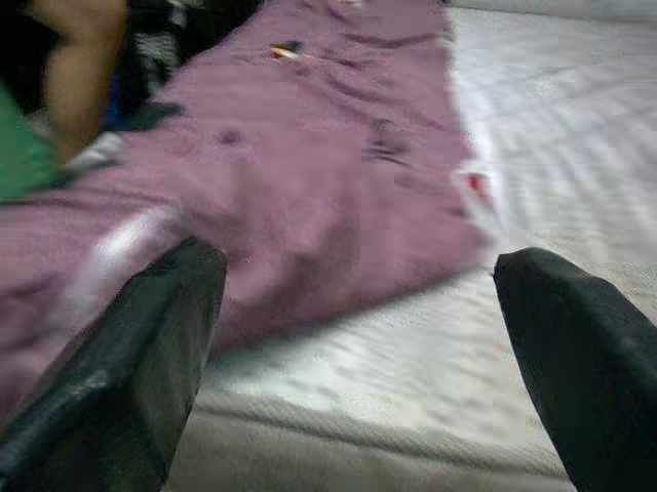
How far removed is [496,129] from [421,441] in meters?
0.463

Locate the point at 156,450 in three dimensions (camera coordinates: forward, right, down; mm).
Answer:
(67, -27, 33)

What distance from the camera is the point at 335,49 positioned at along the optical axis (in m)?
0.689

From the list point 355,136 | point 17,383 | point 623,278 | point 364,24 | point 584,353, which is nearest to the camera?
point 584,353

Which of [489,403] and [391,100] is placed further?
[391,100]

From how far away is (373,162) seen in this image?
39.9 centimetres

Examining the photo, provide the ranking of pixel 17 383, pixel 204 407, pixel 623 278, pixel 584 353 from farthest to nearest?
pixel 623 278, pixel 204 407, pixel 17 383, pixel 584 353

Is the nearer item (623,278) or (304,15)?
(623,278)

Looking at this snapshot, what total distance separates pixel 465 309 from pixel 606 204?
24.3 centimetres

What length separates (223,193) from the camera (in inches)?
9.51

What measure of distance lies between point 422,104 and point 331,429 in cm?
42.7

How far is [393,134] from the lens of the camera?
45.5cm

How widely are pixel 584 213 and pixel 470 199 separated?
0.469 feet

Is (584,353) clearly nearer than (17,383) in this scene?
Yes

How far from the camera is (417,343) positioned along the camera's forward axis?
0.907 feet

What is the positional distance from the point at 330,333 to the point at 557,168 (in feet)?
1.217

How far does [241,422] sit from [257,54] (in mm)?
611

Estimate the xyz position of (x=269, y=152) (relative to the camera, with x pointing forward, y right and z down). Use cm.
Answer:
(31.3, -4.3, -6.7)

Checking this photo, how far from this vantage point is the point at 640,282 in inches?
13.37

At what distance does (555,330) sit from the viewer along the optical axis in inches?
2.99

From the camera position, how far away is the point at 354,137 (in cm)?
46.0

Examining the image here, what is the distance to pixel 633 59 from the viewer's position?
89.4 centimetres

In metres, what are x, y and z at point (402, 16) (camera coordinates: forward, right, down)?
(0.924, 0.168, -0.500)
